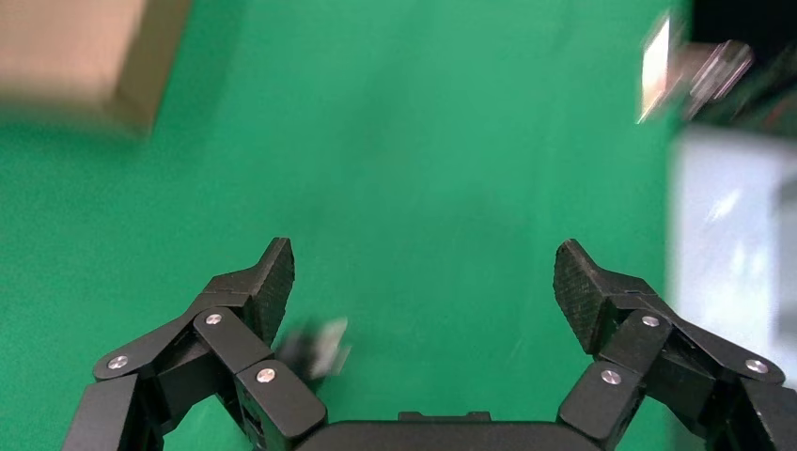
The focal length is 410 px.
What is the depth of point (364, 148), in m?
0.288
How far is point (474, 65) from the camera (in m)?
0.301
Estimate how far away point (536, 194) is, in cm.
28.9
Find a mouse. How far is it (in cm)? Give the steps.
Pixel: (314, 345)
Endpoints: (299, 327), (343, 365)
Size in the image = √((343 - 299)² + (365 - 327)²) = 58 px
Real size ≈ 3.8 cm
Depth = focal length · real size / size in the image = 410 · 3.8 / 58 = 26.9 cm
